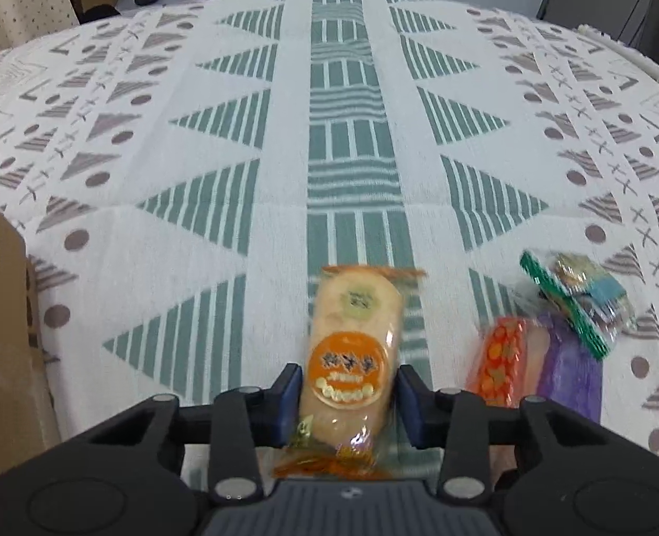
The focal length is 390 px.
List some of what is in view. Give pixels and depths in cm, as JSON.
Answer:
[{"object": "orange cracker packet", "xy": [350, 356], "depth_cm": 13.6}]

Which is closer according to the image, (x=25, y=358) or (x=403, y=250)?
(x=25, y=358)

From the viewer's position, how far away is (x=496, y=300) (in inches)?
7.16

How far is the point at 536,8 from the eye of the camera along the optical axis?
109.1 centimetres

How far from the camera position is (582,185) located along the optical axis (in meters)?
0.23

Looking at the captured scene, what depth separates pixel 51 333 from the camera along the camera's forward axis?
160mm

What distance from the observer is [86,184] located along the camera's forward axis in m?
0.21

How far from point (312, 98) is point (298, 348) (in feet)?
0.59

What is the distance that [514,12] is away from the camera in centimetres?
112.3

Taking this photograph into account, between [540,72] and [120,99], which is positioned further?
[540,72]

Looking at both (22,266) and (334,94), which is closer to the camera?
(22,266)

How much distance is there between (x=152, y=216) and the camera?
0.20 meters

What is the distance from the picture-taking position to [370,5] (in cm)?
34.9

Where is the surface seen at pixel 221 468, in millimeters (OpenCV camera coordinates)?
(-21, 38, 65)

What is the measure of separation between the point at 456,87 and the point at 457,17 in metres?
0.16

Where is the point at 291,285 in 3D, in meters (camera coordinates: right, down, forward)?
(-0.018, 0.008, 0.182)

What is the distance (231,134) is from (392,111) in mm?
110

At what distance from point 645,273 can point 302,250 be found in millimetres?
225
